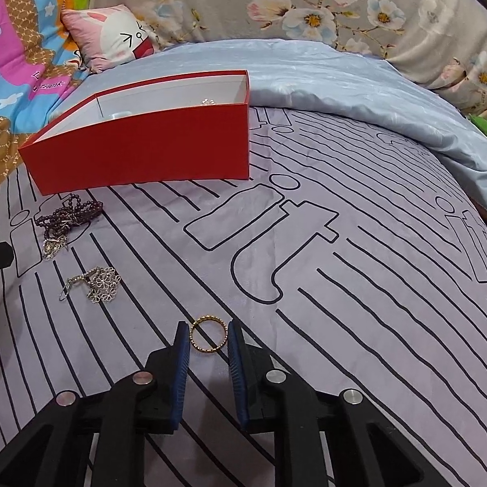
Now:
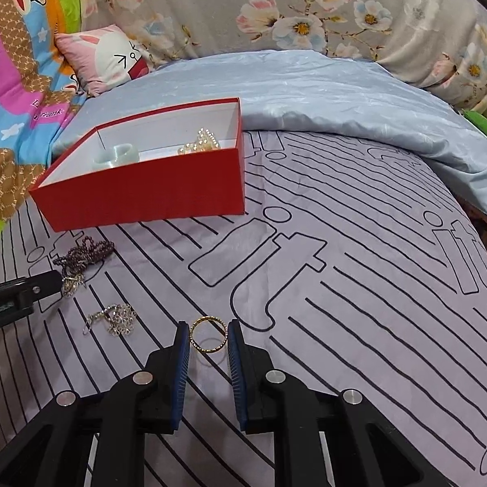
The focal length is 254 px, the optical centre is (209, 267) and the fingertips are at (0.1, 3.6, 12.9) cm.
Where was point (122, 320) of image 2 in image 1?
[104, 285]
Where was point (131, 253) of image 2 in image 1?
[121, 214]
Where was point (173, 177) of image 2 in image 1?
[174, 135]
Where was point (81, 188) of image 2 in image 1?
[74, 144]
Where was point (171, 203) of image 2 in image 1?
[169, 164]
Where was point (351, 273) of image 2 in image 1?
[365, 247]
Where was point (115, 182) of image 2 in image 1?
[110, 137]
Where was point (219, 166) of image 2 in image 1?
[225, 122]
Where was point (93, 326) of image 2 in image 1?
[71, 291]
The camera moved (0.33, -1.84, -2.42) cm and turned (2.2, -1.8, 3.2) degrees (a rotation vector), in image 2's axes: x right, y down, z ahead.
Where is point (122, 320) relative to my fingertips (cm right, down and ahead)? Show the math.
Same point in image 1: (104, 285)
Lens distortion: too large to triangulate
Depth ≈ 17.9 cm
Right of the camera ≈ -6.5 cm
Down from the camera ≈ 4.0 cm
Offset = (right, down, depth) - fingertips = (-6.5, 4.0, 17.9) - (0.1, 3.6, 12.9) = (-6.6, 0.4, 5.0) cm
Between the fingers? no
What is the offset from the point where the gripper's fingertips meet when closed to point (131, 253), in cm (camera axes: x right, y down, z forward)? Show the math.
Same point in image 1: (121, 214)
Lens distortion: too large to triangulate
Depth ≈ 21.9 cm
Right of the camera ≈ -7.0 cm
Down from the camera ≈ -1.2 cm
Offset = (right, down, depth) - fingertips = (-7.0, -1.2, 21.9) - (0.1, 3.6, 12.9) = (-7.1, -4.8, 9.0) cm
Between the fingers? no
